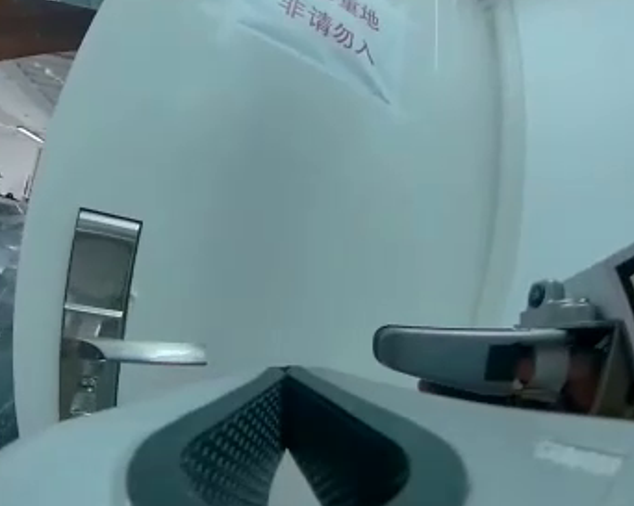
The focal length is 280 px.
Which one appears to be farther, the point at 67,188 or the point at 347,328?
the point at 347,328

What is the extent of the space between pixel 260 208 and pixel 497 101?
2.512ft

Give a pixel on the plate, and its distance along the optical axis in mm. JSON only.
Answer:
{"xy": [102, 275], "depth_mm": 246}

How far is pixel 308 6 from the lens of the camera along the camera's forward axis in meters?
0.347

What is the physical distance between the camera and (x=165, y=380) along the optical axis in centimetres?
29.8

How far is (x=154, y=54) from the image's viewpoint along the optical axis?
24.9 centimetres

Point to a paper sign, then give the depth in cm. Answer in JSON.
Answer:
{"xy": [323, 15], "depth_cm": 36.3}

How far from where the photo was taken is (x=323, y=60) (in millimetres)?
373

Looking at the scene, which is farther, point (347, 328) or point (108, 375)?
point (347, 328)

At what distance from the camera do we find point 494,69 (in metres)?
0.679

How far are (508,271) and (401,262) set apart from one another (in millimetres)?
361

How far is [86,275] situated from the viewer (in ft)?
0.774

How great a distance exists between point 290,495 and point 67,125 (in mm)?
652

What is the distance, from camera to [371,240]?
1.482 ft

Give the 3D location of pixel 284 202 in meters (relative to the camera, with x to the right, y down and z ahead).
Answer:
(-0.042, -0.066, 0.363)

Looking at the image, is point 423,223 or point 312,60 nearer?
point 312,60

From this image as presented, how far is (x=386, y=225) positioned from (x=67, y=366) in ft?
1.604

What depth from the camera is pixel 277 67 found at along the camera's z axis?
13.21 inches

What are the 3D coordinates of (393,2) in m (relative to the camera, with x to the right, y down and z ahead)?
(0.174, -0.496, 0.446)
